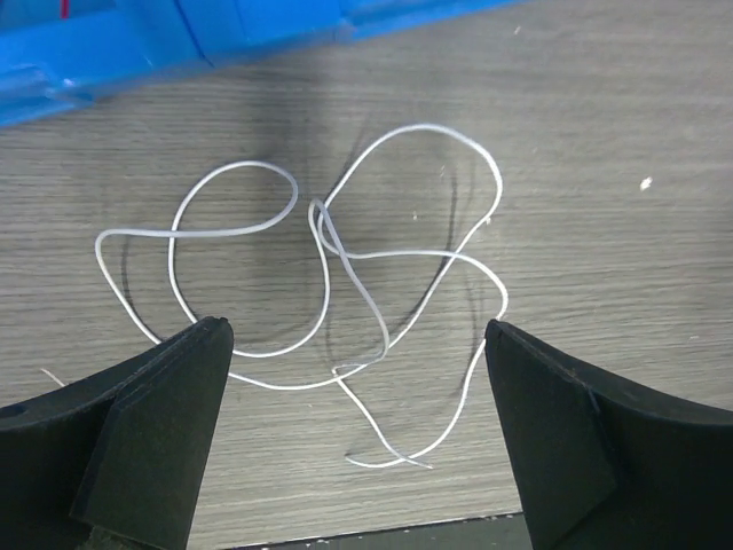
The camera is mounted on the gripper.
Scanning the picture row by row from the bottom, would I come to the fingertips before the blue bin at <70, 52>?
Yes.
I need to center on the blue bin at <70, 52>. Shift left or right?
Left.
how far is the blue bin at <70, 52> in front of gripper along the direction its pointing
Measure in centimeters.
3.3 cm.
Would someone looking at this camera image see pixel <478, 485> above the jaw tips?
No.
